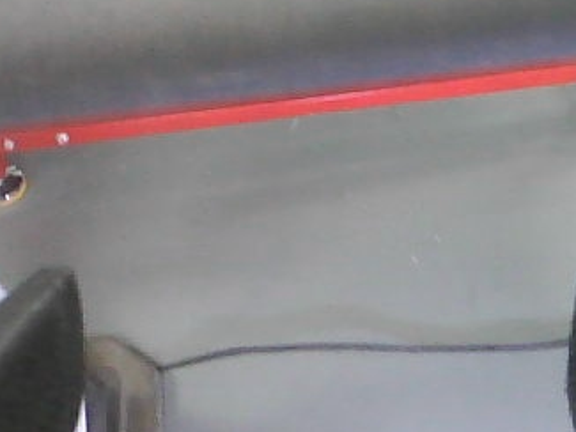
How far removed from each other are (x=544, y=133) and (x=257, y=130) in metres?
0.512

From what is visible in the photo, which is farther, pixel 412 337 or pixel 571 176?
pixel 571 176

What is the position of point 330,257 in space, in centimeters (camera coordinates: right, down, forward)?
(6.7, 6.5, 139.3)

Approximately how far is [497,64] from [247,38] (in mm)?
169

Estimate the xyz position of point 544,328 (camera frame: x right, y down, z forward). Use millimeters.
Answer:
(373, 162, 1289)

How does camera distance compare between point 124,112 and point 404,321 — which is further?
point 404,321

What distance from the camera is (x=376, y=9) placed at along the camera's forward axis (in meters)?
0.554

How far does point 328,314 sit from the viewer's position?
1.326 meters

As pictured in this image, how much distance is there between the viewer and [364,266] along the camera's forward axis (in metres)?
1.377

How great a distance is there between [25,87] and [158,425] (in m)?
0.748

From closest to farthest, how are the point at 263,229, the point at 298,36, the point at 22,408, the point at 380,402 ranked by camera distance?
1. the point at 22,408
2. the point at 298,36
3. the point at 380,402
4. the point at 263,229

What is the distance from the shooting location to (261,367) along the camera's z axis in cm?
128.1

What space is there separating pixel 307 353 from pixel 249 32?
80.3 cm

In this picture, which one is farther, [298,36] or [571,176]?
[571,176]

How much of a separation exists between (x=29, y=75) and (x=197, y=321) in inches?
32.24

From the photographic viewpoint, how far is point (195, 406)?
4.109 feet

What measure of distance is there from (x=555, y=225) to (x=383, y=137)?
1.101 feet

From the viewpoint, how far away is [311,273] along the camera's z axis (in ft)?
4.510

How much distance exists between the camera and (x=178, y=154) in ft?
5.066

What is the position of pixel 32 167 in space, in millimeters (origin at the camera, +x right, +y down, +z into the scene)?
(-440, -86, 1541)

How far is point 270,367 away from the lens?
1280 mm

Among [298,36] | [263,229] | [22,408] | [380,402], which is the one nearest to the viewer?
[22,408]

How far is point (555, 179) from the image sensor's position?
146.2 cm
